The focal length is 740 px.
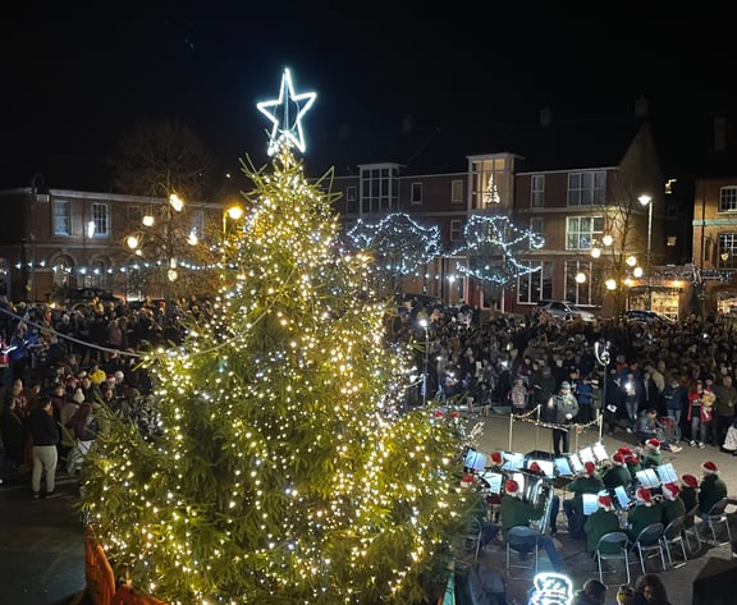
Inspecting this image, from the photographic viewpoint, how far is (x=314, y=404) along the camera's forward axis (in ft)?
23.5

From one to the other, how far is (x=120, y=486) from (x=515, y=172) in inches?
1517

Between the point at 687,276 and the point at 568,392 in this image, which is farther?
the point at 687,276

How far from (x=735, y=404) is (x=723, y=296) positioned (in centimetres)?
2518

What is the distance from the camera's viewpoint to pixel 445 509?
7734mm

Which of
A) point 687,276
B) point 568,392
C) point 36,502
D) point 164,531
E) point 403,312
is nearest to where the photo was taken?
point 164,531

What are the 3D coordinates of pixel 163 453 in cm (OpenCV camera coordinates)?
(-201, 148, 727)

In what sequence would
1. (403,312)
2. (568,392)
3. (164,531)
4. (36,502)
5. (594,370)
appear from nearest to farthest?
(164,531)
(36,502)
(568,392)
(594,370)
(403,312)

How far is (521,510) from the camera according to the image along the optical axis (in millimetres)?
10104

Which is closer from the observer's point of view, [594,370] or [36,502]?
[36,502]

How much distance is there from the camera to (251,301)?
24.0 ft

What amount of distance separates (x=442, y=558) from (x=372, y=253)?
327 cm

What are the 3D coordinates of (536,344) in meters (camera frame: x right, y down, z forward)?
(4.88, 1.22, 21.55)

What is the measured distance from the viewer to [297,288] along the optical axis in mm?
7232

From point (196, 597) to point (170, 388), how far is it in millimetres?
2005

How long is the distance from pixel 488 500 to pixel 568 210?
3322 cm

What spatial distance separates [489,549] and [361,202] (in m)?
38.3

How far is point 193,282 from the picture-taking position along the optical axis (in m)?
34.2

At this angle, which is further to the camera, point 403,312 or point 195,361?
point 403,312

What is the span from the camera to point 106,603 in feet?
24.5

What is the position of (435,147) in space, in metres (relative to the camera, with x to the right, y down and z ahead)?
(4.30, -9.91, 47.62)

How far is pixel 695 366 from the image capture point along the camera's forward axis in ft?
56.1

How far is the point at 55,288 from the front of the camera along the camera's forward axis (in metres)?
39.3
